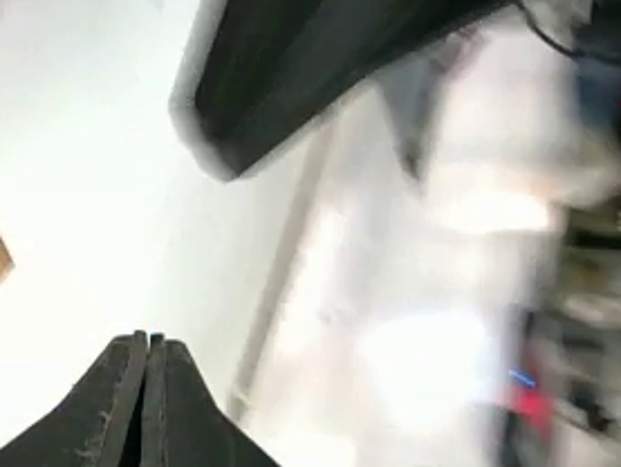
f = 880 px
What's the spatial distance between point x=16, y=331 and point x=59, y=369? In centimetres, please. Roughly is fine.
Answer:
Somewhere around 2 cm.
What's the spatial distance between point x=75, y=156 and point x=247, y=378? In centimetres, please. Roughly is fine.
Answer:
Somewhere around 14 cm.
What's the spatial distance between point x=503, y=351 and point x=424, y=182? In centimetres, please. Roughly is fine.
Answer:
Somewhere around 33 cm.
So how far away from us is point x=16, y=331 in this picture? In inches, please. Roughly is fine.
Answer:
Roughly 9 in.
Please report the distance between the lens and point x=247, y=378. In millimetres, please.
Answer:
Roughly 353 mm.
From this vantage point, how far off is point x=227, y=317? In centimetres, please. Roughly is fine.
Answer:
Point x=227, y=317 sits about 33 cm away.
